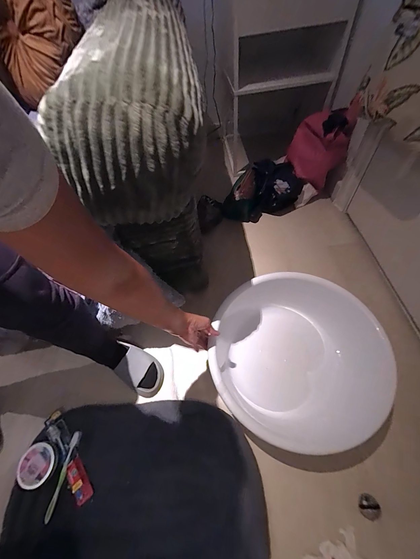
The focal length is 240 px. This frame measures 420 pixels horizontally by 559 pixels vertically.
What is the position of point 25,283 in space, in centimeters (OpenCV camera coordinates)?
(-29.7, 0.7, 39.4)

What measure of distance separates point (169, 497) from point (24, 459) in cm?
39.6

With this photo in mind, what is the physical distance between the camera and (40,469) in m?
0.621

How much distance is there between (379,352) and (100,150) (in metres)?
0.750

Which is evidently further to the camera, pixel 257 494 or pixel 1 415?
pixel 1 415

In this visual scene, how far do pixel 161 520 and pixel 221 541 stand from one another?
144 millimetres

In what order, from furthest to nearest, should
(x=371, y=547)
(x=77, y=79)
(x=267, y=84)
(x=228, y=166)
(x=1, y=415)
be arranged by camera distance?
1. (x=228, y=166)
2. (x=267, y=84)
3. (x=1, y=415)
4. (x=371, y=547)
5. (x=77, y=79)

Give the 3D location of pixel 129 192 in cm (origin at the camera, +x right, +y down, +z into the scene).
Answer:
(-12.6, -13.5, 38.2)

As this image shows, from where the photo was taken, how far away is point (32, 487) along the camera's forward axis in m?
0.600

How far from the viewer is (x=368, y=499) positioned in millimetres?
561

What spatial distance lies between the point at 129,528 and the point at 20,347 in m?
0.622

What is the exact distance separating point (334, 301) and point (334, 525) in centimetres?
52.2

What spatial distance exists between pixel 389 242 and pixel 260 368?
0.614 meters

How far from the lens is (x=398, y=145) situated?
25.75 inches

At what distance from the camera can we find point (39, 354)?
82.2cm

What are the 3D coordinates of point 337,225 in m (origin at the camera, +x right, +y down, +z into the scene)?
(0.536, -0.227, 1.031)

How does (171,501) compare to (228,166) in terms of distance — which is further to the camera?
(228,166)

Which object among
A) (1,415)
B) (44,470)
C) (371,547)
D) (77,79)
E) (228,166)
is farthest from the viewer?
(228,166)

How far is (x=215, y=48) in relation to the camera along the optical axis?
1157 mm

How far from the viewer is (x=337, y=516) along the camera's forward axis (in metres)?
0.558

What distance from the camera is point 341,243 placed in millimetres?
973

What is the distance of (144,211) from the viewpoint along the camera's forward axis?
0.419 metres

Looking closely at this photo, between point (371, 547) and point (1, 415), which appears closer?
point (371, 547)
